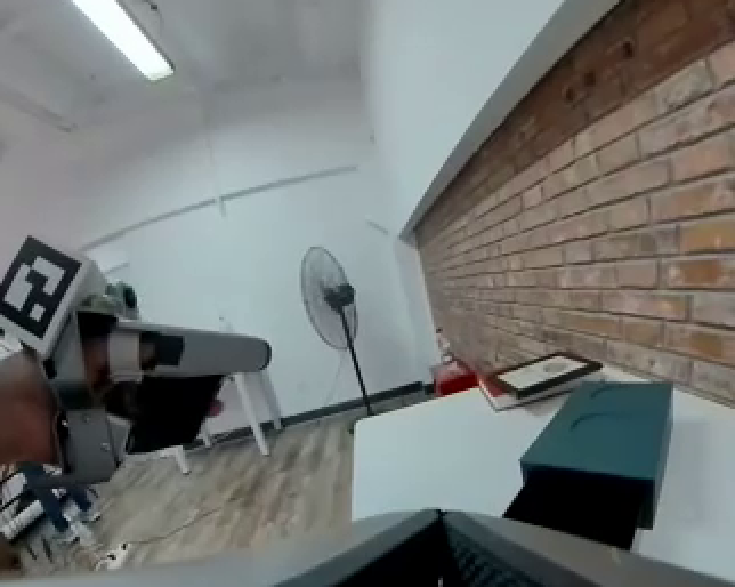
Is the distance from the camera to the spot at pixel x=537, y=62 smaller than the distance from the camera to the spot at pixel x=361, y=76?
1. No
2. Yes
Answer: 2. Yes
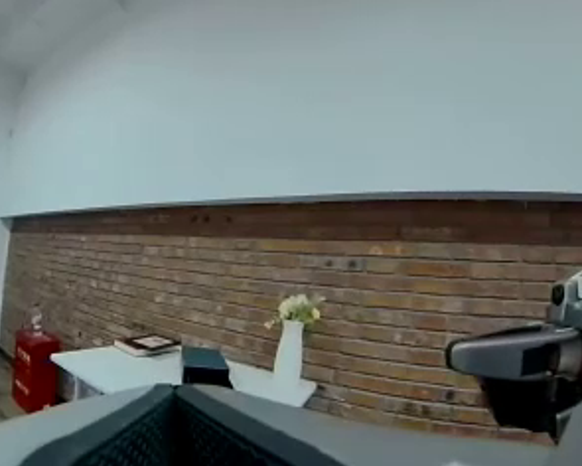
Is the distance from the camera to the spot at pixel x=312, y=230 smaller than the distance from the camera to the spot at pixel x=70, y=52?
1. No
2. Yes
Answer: 2. Yes
